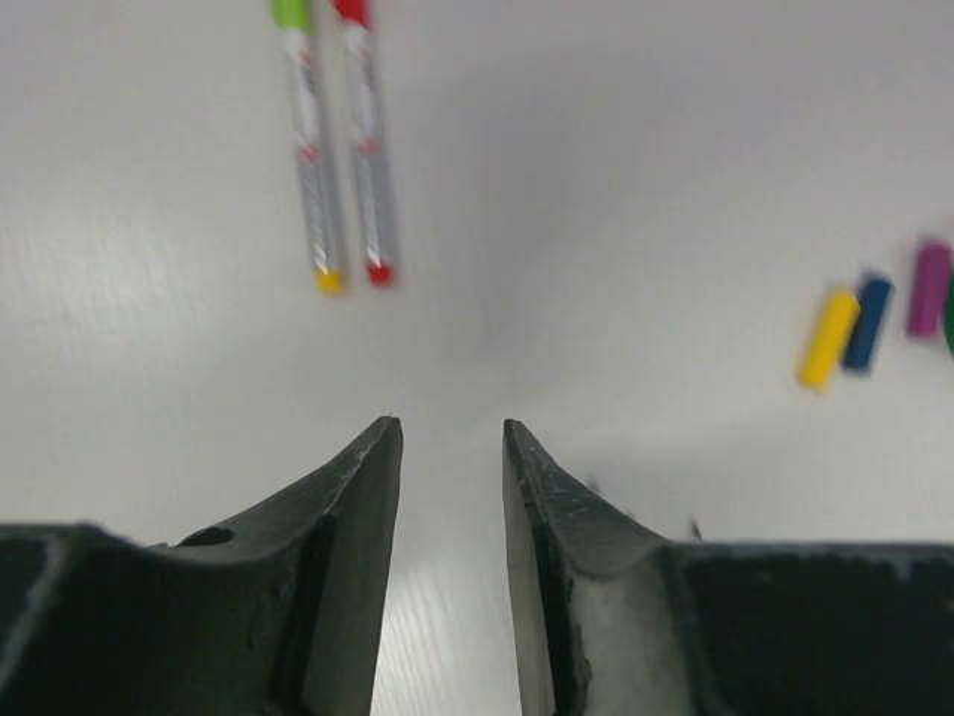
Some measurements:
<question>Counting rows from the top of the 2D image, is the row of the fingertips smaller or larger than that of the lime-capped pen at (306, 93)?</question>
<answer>larger</answer>
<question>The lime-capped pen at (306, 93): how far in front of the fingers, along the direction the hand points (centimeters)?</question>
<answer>13.6 cm</answer>
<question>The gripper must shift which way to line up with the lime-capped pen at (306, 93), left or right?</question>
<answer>left</answer>
